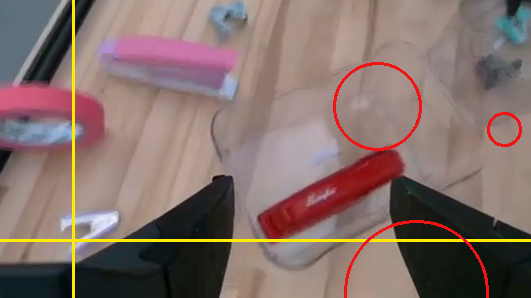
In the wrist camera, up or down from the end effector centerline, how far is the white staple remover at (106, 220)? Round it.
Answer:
Around 17 cm down, I think.
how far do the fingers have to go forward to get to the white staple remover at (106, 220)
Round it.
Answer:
23 cm ahead.
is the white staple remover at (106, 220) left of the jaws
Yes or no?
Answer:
Yes.
